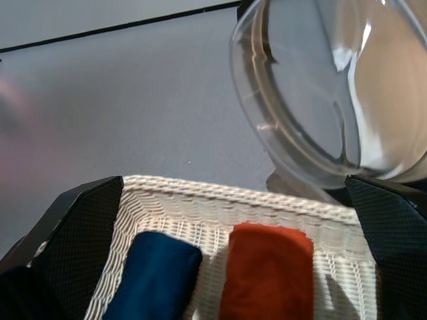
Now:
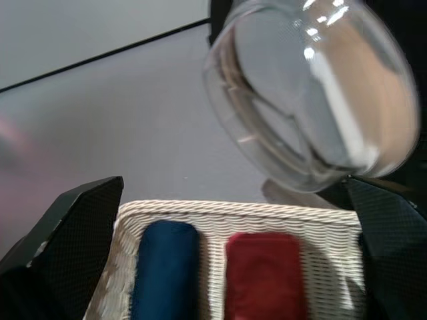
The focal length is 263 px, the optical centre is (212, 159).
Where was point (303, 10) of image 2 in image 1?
out of view
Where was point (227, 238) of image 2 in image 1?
[233, 228]
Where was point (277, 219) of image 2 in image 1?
[292, 214]
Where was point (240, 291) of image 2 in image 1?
[243, 287]
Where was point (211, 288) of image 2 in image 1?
[210, 280]
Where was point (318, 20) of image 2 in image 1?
out of view
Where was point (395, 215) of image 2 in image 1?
on the gripper
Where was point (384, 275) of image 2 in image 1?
on the gripper
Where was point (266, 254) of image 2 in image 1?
[276, 250]
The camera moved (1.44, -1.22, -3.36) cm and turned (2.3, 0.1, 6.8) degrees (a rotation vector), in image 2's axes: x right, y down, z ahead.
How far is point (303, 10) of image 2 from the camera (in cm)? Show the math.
Match in image 1: out of view, so can't triangulate
Depth ≈ 23.9 cm
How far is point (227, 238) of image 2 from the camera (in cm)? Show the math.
Match in image 1: (233, 228)
Lens distortion: small
With the camera's turn undone = (233, 228) rotated by (-2.3, -0.1, -6.8) degrees = (242, 236)
Disparity in x = 242 − 227 = 15 px
Pixels from centre = 242 − 212 = 30 px
Depth = (focal length × move right − pixels from centre × move ahead) ÷ disparity = (263 × 1.44 − 30 × (-3.36)) ÷ 15 = (378.72 − (-100.8)) ÷ 15 = 479.52 ÷ 15 = 32.0 cm
